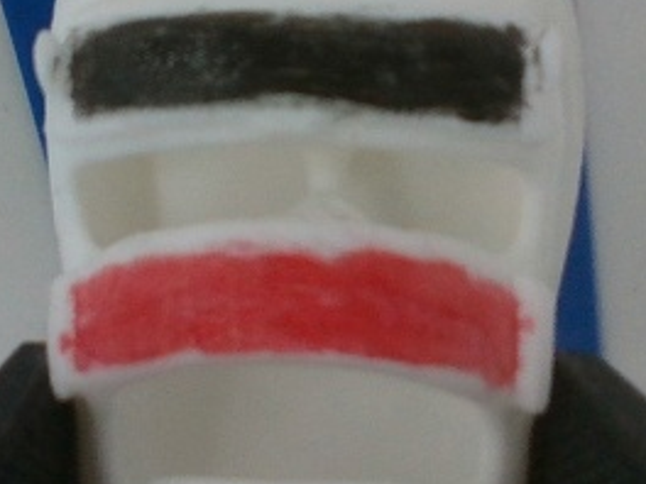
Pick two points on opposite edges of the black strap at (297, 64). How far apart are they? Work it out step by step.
True span ≈ 4.0 cm
Edges: (72, 61), (524, 69)
Apparent span = √((524 − 72)² + (69 − 61)²) = 452 px
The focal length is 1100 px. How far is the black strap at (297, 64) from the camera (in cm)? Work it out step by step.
Distance from the camera = focal length × true span / apparent span = 1100 × 4.0 / 452 = 9.7 cm
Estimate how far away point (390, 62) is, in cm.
9.5
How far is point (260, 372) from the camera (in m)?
0.091
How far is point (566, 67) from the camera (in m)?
0.195
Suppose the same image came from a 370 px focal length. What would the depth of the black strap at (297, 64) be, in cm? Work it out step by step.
Distance from the camera = focal length × true span / apparent span = 370 × 4.0 / 452 = 3.3 cm
